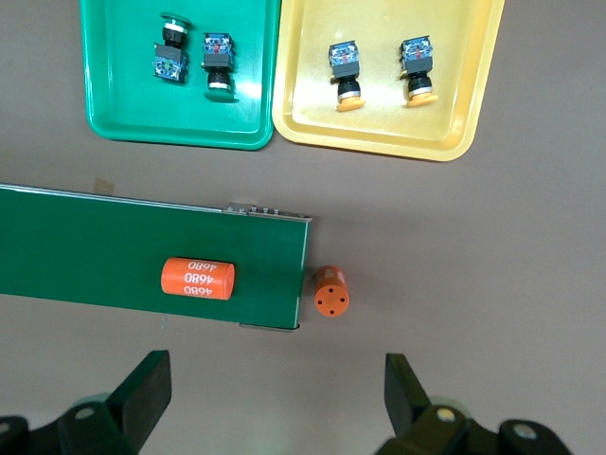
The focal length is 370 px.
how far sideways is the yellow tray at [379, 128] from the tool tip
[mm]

To line the gripper up with the yellow tray at [379, 128], it needs to move 116 mm to the right.

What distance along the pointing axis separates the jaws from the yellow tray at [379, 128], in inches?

The gripper's remaining advance to be level with the yellow tray at [379, 128] is 14.1 in.

